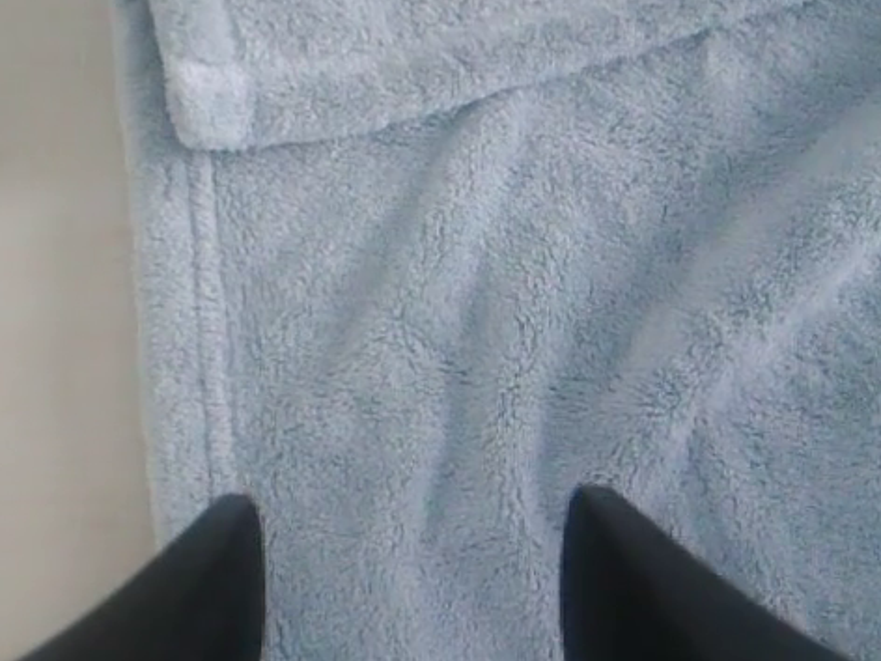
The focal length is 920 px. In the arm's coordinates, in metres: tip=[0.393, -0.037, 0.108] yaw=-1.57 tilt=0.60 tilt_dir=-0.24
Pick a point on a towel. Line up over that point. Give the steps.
Towel: at (570, 320)
Where the gripper would land: (348, 579)
Offset right in the picture ≈ 0.061 m
Offset up in the picture ≈ 0.070 m
Picture right, in the arm's axes = (cos(yaw), sin(yaw)) = (cos(-1.57), sin(-1.57)) = (0.001, -1.000)
Picture up, in the arm's axes = (-sin(yaw), cos(yaw)) = (1.000, 0.001)
Move = offset right × picture right + offset up × picture up = 0.061 × (0.001, -1.000) + 0.070 × (1.000, 0.001) = (0.070, -0.061) m
Target = tip + move = (0.393, -0.037) + (0.070, -0.061) = (0.463, -0.098) m
Distance to move = √(0.070² + (-0.061)²) = 0.093 m
Lined up to begin with (within 0.02 m)? 0.093 ≥ 0.02, so no
